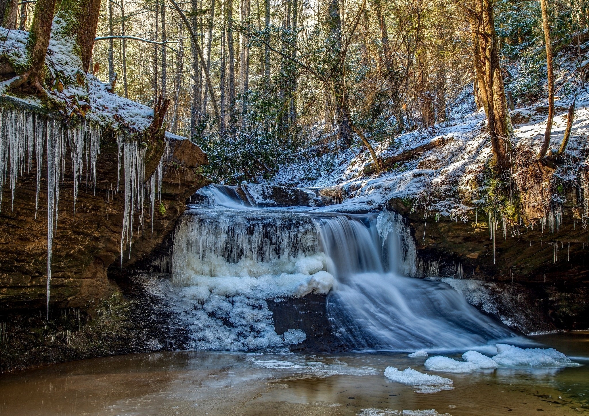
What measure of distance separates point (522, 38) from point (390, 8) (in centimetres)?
1103

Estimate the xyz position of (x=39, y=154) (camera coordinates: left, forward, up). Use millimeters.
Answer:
(2847, 4277, 600)

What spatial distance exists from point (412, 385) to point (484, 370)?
134cm

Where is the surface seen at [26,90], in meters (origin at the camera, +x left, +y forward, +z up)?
(2.93, 4.20, 1.28)

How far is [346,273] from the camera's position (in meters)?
8.23

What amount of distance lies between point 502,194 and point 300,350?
4722 mm

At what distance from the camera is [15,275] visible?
4.79 m

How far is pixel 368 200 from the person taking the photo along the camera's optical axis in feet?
32.1

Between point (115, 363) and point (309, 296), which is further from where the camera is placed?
point (309, 296)

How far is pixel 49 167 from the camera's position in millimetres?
4379

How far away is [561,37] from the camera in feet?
35.2

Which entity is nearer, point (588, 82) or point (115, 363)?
point (115, 363)

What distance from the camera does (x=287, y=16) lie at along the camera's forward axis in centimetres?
1775

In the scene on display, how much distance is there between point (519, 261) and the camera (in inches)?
321

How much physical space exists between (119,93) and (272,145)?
13.1 meters

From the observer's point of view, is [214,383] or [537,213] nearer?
[214,383]

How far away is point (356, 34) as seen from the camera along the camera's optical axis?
536 cm

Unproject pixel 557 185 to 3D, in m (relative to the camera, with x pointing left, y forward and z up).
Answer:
(-4.58, 6.68, 0.40)

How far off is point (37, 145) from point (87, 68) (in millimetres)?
1584

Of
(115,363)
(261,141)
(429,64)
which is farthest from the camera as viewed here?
(261,141)

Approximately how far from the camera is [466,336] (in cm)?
676

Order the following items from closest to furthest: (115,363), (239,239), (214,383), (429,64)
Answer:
(214,383) → (115,363) → (429,64) → (239,239)

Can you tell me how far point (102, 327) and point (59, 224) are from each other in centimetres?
176
